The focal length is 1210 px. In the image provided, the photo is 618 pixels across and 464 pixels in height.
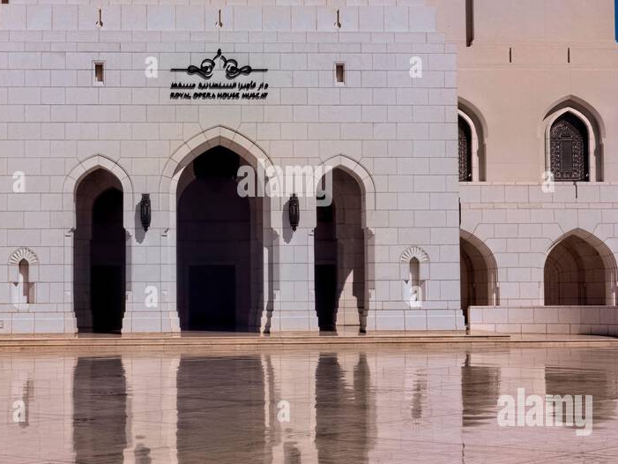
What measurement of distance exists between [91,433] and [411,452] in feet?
10.2

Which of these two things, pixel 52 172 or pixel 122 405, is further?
pixel 52 172

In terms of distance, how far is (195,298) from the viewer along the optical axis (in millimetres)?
37795

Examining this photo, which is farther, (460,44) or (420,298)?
(460,44)

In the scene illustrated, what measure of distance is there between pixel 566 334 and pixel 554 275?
12186 millimetres

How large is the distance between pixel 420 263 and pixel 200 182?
10053 mm

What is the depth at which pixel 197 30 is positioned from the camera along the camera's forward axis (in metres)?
30.2

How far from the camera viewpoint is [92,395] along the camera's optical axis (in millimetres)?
15010

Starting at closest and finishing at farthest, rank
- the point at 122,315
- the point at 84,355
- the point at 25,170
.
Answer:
the point at 84,355 → the point at 25,170 → the point at 122,315

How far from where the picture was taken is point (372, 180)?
30.2m

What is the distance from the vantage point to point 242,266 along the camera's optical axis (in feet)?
124

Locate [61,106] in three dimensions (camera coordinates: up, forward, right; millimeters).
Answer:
(3082, 29630, -6077)

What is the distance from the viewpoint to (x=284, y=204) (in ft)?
97.8

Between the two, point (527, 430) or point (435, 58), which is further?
point (435, 58)

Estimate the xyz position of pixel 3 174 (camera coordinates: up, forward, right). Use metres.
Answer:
(1.41, 29.40, -7.45)

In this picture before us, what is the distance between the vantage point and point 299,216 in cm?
2973

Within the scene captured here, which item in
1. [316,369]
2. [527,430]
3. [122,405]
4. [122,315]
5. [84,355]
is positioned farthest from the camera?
[122,315]

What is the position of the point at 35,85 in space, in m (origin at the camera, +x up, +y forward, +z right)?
(3.60, 29.61, -6.70)

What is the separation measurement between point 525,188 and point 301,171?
30.3 feet

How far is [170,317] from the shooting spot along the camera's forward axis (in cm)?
2931

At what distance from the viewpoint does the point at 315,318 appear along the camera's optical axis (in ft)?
97.1

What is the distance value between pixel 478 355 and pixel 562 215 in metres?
13.5

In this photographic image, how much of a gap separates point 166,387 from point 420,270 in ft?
48.7
